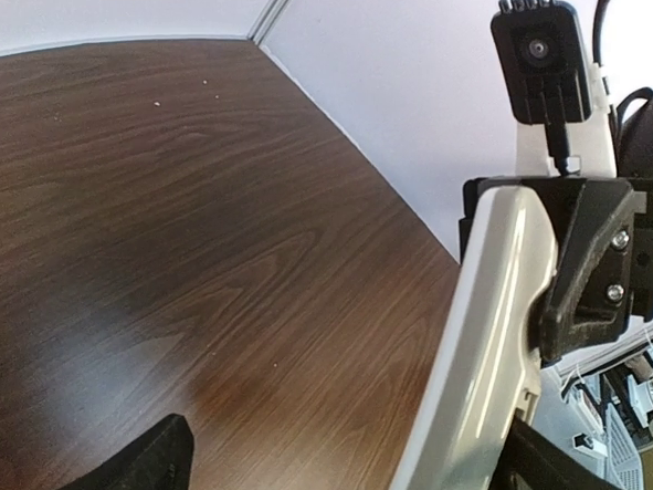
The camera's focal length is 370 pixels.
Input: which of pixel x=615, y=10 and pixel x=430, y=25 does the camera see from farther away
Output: Pixel x=430, y=25.
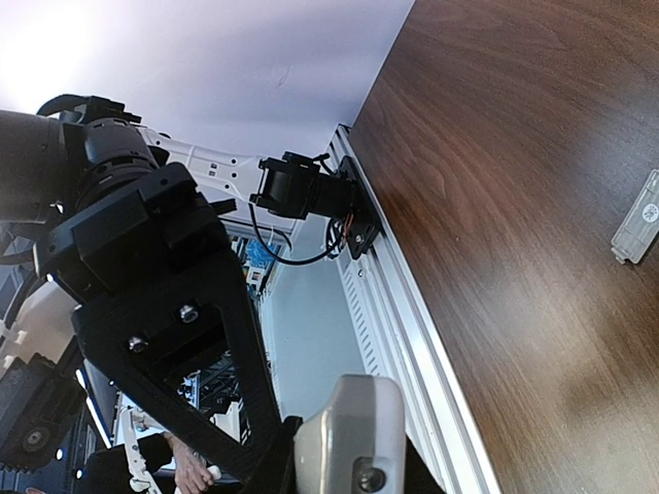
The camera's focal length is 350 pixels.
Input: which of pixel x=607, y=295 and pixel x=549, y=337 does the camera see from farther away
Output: Pixel x=549, y=337.
